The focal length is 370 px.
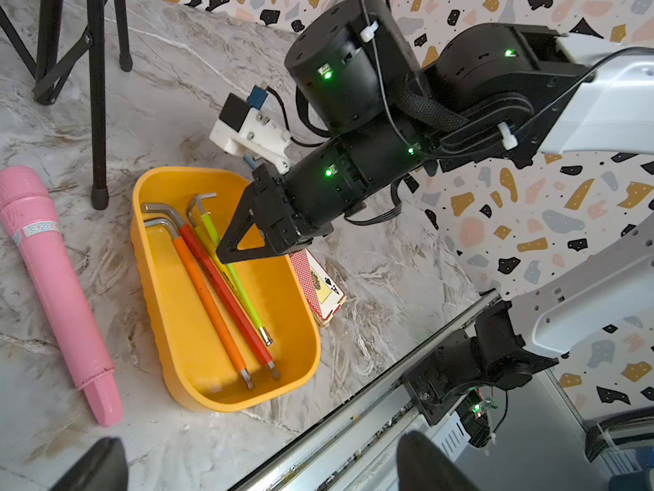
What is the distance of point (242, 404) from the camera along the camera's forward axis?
0.307m

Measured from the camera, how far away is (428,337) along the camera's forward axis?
0.634 m

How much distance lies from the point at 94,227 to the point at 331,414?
0.337 meters

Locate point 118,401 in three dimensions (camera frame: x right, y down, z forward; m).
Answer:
(-0.173, 0.121, 0.279)

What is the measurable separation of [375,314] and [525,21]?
0.596m

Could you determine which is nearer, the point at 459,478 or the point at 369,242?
the point at 459,478

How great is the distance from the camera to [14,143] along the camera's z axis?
0.335 metres

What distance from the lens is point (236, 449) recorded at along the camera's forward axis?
349mm

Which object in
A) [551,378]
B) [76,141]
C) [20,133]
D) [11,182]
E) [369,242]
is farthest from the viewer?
[551,378]

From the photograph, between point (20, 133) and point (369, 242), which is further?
point (369, 242)

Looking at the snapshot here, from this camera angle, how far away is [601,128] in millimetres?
270

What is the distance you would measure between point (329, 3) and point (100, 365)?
95.2 centimetres

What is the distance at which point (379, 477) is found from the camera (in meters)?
0.446

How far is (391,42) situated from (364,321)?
0.392 meters

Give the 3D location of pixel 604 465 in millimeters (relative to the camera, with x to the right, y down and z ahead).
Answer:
(506, 384, 795)

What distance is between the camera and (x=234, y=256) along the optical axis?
1.125 feet

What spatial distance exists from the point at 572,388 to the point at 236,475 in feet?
2.448

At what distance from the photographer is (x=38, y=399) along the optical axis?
0.850 ft

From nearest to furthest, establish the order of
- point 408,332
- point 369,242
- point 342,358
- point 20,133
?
point 20,133 → point 342,358 → point 408,332 → point 369,242

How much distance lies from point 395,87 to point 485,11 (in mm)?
683

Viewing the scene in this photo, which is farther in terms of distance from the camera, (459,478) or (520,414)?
(520,414)

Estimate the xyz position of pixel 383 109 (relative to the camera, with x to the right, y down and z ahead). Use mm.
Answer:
(35, -86, 258)

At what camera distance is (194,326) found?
37.2cm
